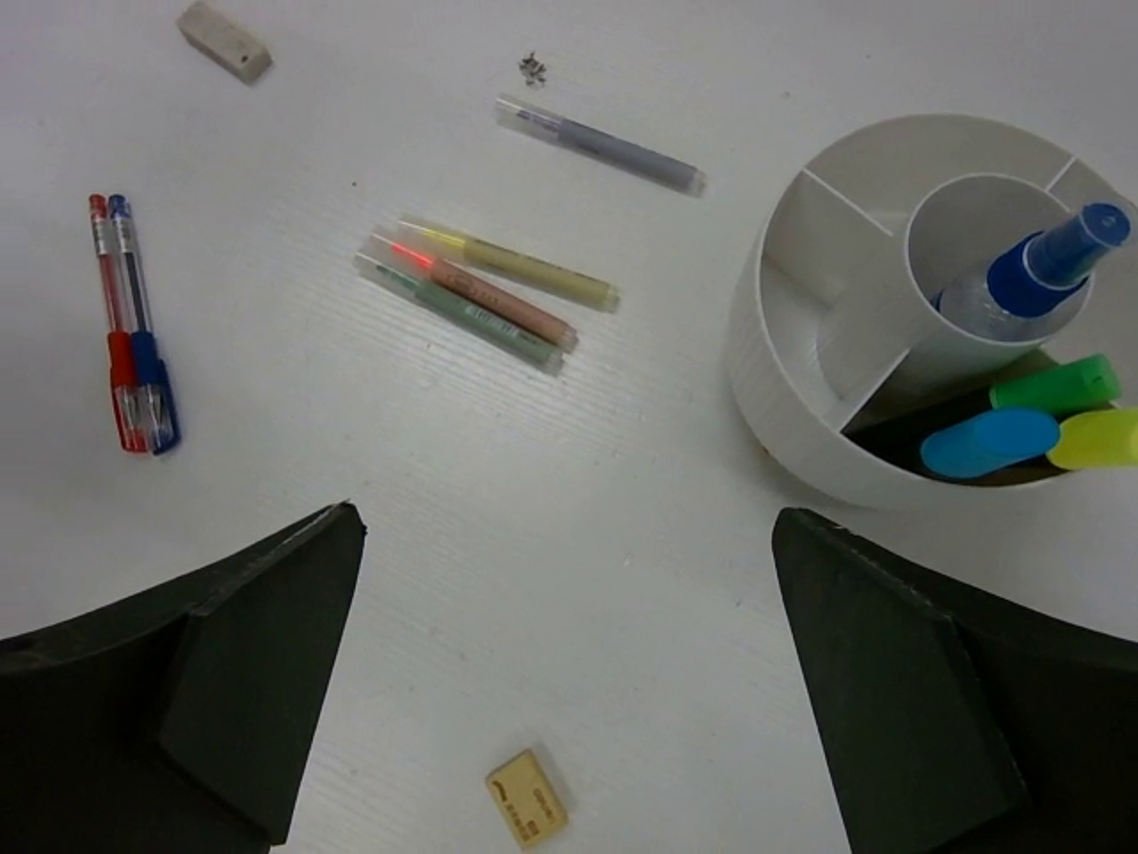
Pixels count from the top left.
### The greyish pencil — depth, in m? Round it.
The greyish pencil sits about 0.37 meters away.

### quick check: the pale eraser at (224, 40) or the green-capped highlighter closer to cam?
The green-capped highlighter, it seems.

